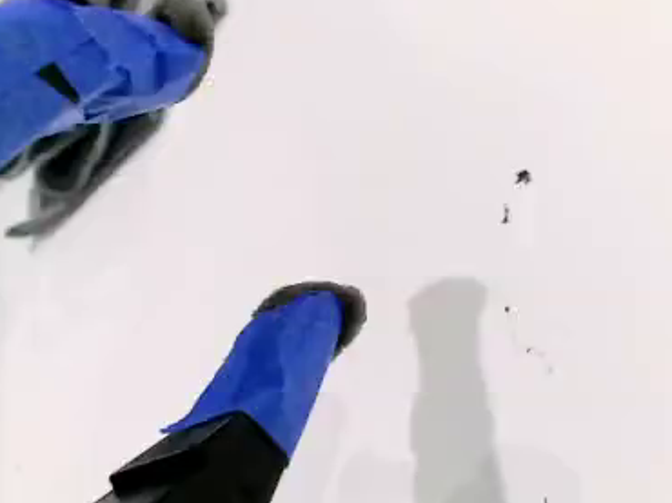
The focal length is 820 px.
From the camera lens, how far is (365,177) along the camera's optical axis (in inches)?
8.65

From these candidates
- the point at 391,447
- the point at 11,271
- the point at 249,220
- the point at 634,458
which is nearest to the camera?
the point at 634,458

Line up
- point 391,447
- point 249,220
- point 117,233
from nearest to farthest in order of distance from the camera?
point 391,447 < point 249,220 < point 117,233

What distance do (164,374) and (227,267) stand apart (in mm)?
38

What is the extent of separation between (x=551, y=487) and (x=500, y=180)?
0.068 metres

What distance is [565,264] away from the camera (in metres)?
0.158

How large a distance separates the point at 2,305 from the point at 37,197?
0.195ft

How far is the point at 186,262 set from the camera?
28.0 centimetres

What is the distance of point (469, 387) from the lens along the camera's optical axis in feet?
0.539

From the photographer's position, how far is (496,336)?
164 millimetres

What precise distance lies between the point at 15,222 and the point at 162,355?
0.720 feet

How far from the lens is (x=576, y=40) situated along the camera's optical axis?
7.04 inches

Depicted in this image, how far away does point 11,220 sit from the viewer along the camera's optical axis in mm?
455

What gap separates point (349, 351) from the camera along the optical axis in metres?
0.197

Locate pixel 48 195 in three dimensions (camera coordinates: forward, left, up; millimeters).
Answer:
(415, 141, 28)

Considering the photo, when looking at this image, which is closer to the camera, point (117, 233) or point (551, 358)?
point (551, 358)

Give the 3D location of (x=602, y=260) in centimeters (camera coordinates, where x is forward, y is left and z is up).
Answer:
(15.1, -5.0, -0.2)

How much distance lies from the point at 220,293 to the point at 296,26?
10.0cm

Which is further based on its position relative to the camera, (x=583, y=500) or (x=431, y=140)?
(x=431, y=140)

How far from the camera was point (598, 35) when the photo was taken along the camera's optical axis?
0.174m

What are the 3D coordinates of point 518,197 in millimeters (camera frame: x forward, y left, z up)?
(174, -39, 12)

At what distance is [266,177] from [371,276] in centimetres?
7.4
